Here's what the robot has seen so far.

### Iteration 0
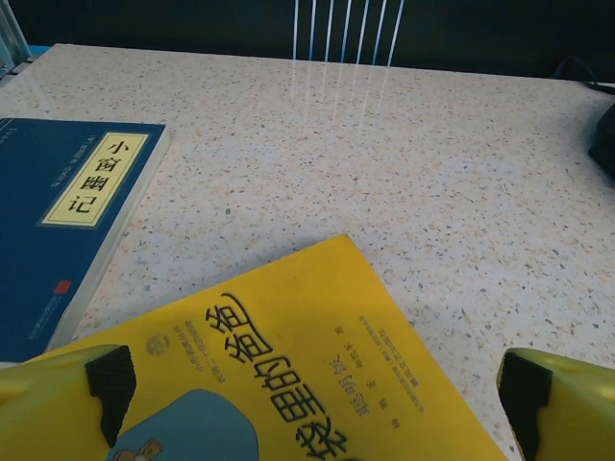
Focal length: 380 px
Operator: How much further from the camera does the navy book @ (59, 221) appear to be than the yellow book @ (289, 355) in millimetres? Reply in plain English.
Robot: Along the optical axis, the navy book @ (59, 221) lies beyond the yellow book @ (289, 355) by 57 mm.
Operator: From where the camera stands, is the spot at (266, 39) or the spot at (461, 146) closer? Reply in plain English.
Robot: For the spot at (266, 39) versus the spot at (461, 146), closer to the camera is the spot at (461, 146).
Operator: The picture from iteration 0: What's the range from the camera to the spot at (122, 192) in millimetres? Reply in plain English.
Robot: The distance from the camera to the spot at (122, 192) is 231 mm.

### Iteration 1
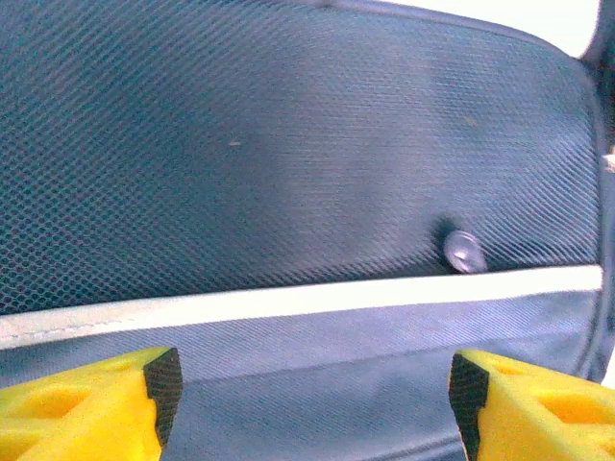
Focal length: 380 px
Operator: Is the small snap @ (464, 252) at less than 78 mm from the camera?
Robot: No.

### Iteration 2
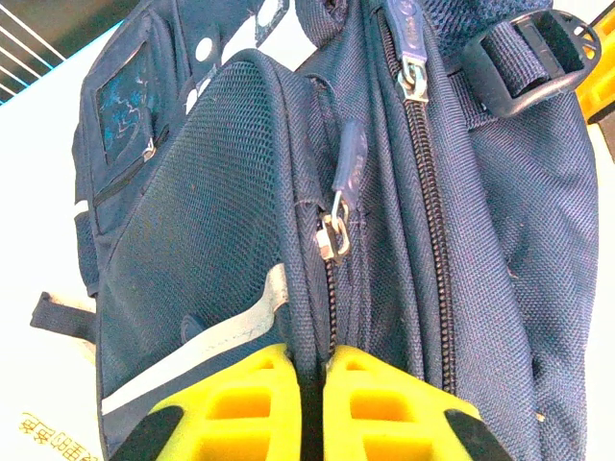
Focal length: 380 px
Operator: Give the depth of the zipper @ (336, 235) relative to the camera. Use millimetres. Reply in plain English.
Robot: The estimated depth of the zipper @ (336, 235) from the camera is 91 mm.
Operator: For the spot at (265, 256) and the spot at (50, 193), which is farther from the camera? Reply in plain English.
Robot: Of the spot at (265, 256) and the spot at (50, 193), the one with the larger depth is the spot at (50, 193).

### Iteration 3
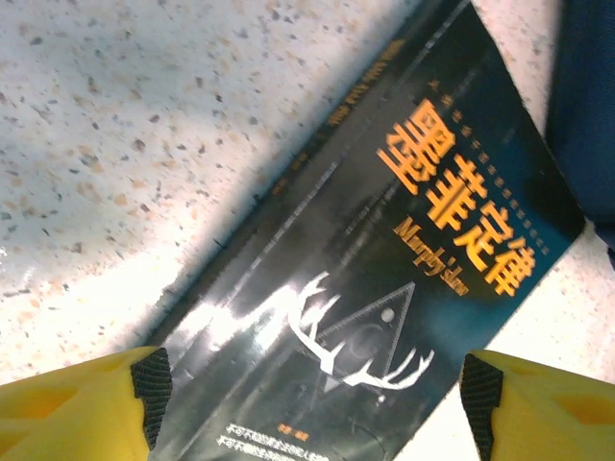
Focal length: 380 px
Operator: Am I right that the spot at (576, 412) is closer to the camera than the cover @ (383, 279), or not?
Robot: Yes.
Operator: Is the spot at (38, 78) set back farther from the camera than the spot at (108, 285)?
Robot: No.
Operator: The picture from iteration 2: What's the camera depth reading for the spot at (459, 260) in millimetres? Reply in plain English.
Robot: Seen from the camera, the spot at (459, 260) lies at a depth of 97 mm.

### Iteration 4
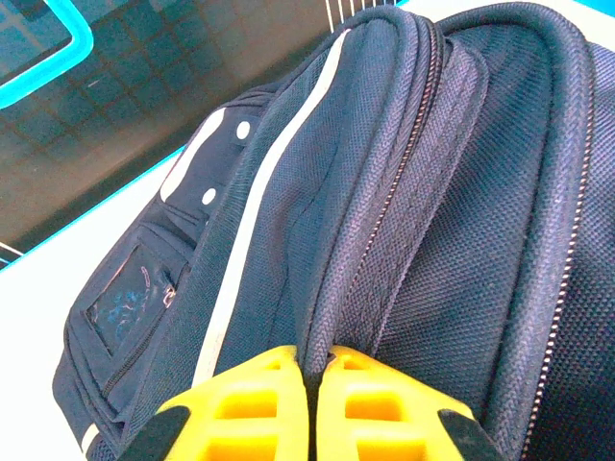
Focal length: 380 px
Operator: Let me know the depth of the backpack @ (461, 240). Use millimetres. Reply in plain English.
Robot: The photo places the backpack @ (461, 240) at a depth of 85 mm.
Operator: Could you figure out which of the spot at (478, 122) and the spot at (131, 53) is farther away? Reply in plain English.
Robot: Of the spot at (478, 122) and the spot at (131, 53), the camera is farther from the spot at (131, 53).

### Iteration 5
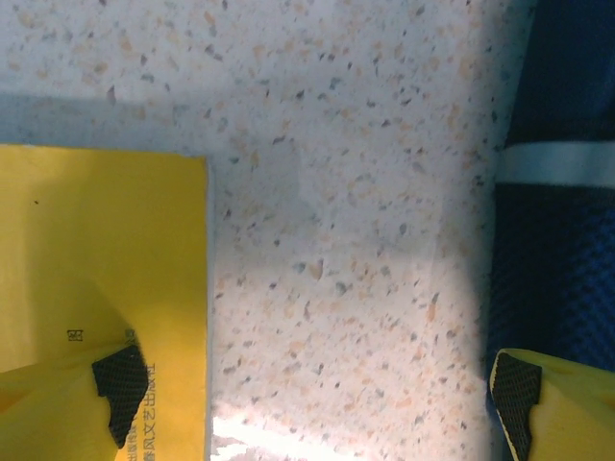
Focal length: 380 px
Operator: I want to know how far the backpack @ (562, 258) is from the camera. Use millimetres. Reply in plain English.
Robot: The range from the camera to the backpack @ (562, 258) is 95 mm.
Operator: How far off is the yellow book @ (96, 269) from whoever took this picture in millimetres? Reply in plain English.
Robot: In camera coordinates, the yellow book @ (96, 269) has a depth of 87 mm.
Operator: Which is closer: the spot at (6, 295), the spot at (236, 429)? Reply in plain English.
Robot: Weighing the spot at (6, 295) against the spot at (236, 429) for camera distance, the nearer is the spot at (6, 295).
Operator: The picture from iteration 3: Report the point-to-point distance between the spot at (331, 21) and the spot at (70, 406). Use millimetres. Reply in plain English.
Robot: The 3D distance between the spot at (331, 21) and the spot at (70, 406) comes to 124 mm.
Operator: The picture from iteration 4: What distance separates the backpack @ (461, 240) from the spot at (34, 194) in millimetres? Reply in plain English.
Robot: The distance from the backpack @ (461, 240) to the spot at (34, 194) is 493 mm.
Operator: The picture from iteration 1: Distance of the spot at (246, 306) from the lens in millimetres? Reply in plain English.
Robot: From where the picture was taken, the spot at (246, 306) is about 124 mm away.
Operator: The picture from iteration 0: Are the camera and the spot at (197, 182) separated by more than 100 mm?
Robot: Yes.
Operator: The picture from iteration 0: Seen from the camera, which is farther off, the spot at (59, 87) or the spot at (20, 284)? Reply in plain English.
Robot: When the spot at (59, 87) and the spot at (20, 284) are compared by camera distance, the farther is the spot at (59, 87).
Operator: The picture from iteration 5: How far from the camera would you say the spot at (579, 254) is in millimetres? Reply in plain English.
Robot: The spot at (579, 254) lies at roughly 93 mm from the camera.
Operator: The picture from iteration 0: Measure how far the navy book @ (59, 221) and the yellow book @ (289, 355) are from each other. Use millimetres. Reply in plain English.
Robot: The straight-line distance between the navy book @ (59, 221) and the yellow book @ (289, 355) is 158 mm.
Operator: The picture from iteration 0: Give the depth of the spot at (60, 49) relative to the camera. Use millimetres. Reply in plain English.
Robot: The camera is separated from the spot at (60, 49) by 392 mm.
